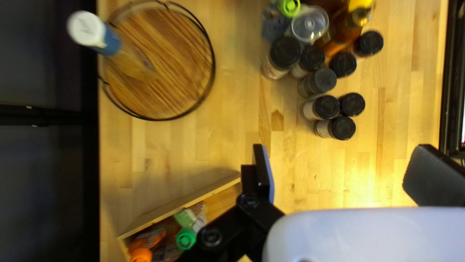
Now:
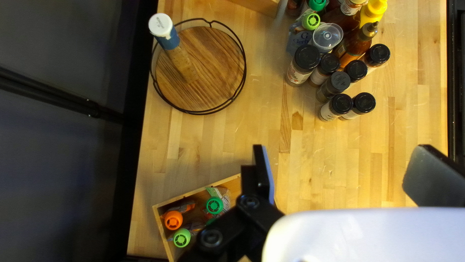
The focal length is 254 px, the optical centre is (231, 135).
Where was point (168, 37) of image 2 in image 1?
[101, 44]
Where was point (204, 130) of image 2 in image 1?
[172, 137]
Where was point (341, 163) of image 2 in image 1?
[326, 165]
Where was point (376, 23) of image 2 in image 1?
[370, 8]
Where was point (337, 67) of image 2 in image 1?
[321, 61]
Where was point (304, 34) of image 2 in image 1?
[282, 20]
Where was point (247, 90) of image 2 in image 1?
[218, 86]
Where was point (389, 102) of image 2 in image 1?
[378, 94]
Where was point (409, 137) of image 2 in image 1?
[399, 133]
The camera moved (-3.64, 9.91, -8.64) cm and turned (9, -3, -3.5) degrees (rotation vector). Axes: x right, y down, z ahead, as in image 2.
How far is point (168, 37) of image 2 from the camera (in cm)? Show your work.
Same point in image 1: (101, 44)
Lens distortion: small
Without the rotation = (101, 44) rotated by (-9, 3, 3.5) degrees = (127, 82)
Parallax in y = 82 - 37 = 45 px
Pixels from centre = 82 - 135 = -53 px
Depth = (focal length · move down - pixels from centre · move ahead) / parallax = (254 · 9.91 - (-53) · (-8.64)) / 45 = (2517.14 - 457.92) / 45 = 2059.22 / 45 = 45.8 cm
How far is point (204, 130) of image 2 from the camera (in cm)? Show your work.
Same point in image 1: (172, 137)
Lens distortion: small
Without the rotation = (172, 137) rotated by (-9, 3, 3.5) degrees = (184, 174)
Parallax in y = 174 - 130 = 44 px
Pixels from centre = 174 - 135 = 39 px
Depth = (focal length · move down - pixels from centre · move ahead) / parallax = (254 · 9.91 - 39 · (-8.64)) / 44 = (2517.14 - (-336.96)) / 44 = 2854.1 / 44 = 64.9 cm
